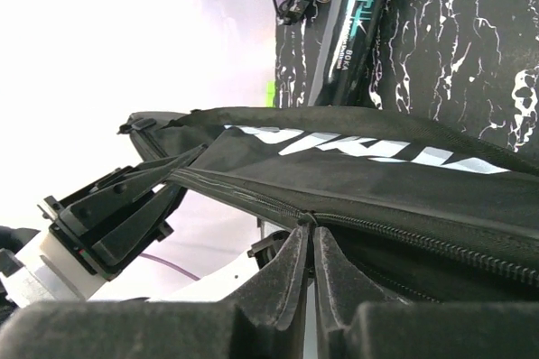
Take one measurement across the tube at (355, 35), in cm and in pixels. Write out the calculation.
Physical size: about 6.6 cm
Opposite edges: (326, 29), (374, 40)
Size in the image = sqrt((374 - 326)^2 + (40 - 29)^2) = 49 px
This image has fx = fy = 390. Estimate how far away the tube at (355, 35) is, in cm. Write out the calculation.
Depth = focal length * physical size / size in the image = 390 * 6.6 / 49 = 52.5 cm
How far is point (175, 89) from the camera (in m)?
0.767
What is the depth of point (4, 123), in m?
0.631
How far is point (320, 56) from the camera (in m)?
0.554
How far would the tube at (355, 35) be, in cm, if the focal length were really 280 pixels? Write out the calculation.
Depth = focal length * physical size / size in the image = 280 * 6.6 / 49 = 37.7 cm
